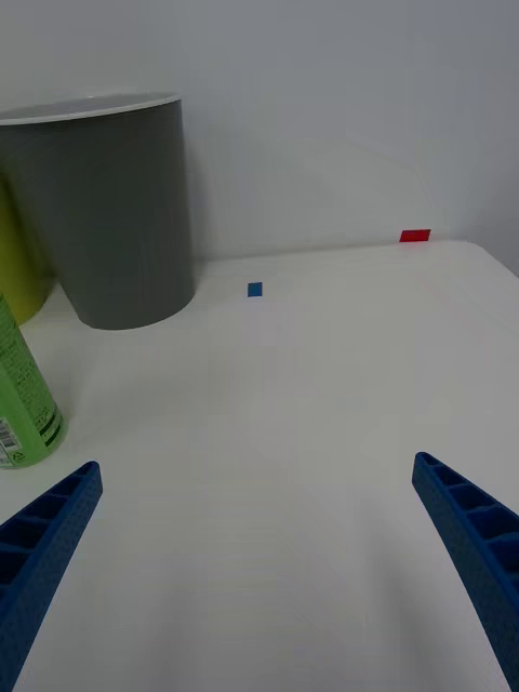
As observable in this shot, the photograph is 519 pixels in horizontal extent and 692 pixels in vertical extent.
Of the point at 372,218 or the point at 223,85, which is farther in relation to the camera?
the point at 372,218

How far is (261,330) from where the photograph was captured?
48.3 cm

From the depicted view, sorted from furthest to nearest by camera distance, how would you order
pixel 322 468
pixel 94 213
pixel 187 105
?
pixel 187 105 → pixel 94 213 → pixel 322 468

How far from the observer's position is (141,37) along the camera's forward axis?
482 mm

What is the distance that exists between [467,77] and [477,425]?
442 millimetres

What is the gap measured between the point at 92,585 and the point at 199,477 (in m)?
0.10

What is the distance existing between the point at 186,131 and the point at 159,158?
0.509 feet

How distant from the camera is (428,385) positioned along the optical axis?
1.275 feet

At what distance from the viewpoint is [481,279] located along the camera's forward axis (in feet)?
1.78

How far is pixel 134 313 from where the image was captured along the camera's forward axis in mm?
495

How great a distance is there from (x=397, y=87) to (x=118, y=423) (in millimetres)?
513

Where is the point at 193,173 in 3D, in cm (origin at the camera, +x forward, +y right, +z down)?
(57.4, -8.4, -23.8)

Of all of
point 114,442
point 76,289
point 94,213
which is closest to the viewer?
point 114,442

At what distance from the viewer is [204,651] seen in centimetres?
22.9

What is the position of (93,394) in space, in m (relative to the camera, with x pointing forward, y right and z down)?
(0.415, -0.158, 0.044)

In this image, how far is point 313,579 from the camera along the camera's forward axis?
256mm

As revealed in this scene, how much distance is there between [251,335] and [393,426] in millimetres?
189

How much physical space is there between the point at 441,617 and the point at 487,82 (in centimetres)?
59.2

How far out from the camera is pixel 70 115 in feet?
1.16

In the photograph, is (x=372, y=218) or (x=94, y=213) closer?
(x=94, y=213)

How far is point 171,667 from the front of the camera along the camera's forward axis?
0.736 ft

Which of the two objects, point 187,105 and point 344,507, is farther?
point 187,105

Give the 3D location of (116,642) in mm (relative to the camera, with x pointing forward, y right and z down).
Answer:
(236, -78, 165)
